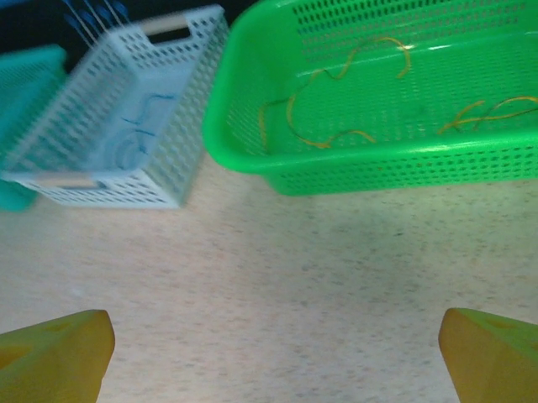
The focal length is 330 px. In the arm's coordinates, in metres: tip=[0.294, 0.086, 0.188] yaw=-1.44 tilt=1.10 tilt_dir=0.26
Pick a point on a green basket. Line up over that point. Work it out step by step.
Green basket: at (473, 48)
Where the gripper would land: (339, 395)
Gap right in the picture ~ 0.196 m
Gap up in the picture ~ 0.333 m
Picture right, in the arm's axes = (cos(yaw), sin(yaw)) = (cos(-1.44), sin(-1.44)) = (0.130, -0.991)
Picture up, in the arm's axes = (-sin(yaw), cos(yaw)) = (0.991, 0.130)
Move = gap right * picture right + gap up * picture up = 0.196 * (0.130, -0.991) + 0.333 * (0.991, 0.130) = (0.355, -0.151) m
Goal = tip + move = (0.294, 0.086) + (0.355, -0.151) = (0.649, -0.065) m
Length of the move = sqrt(0.355**2 + (-0.151)**2) = 0.386 m
Lined up before moving (within 0.02 m)? 0.386 >= 0.02, so no
